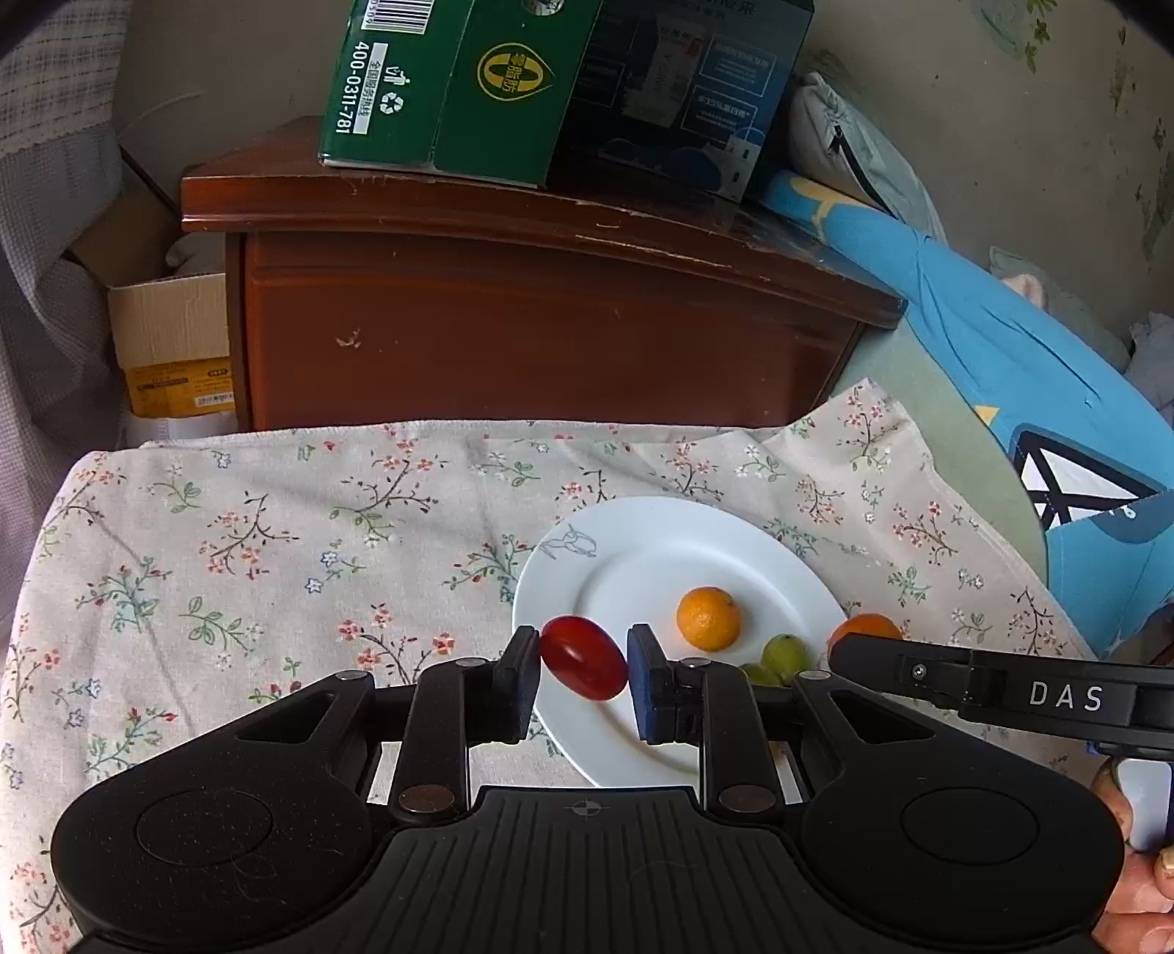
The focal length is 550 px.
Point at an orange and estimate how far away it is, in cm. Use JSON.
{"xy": [706, 614], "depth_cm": 26.2}
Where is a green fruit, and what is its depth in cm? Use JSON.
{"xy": [784, 654], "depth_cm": 25.7}
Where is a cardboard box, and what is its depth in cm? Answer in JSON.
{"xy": [458, 87], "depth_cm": 18.9}
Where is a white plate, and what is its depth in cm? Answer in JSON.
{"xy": [617, 564], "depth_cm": 29.7}
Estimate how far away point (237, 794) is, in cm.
5.3
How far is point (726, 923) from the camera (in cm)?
4.0
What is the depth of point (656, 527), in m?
0.323
